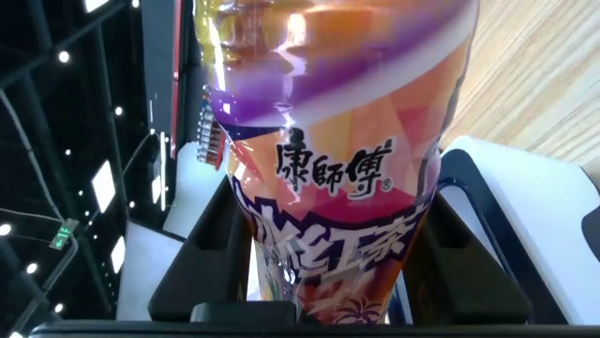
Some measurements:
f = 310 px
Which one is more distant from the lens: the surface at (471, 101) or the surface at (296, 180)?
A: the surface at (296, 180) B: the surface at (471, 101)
B
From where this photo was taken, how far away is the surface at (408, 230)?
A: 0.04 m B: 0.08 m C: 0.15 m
B
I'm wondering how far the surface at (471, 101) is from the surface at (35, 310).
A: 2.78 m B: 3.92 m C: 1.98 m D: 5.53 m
B
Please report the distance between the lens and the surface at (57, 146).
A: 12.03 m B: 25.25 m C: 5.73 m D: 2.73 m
D
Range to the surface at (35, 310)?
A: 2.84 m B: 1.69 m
A
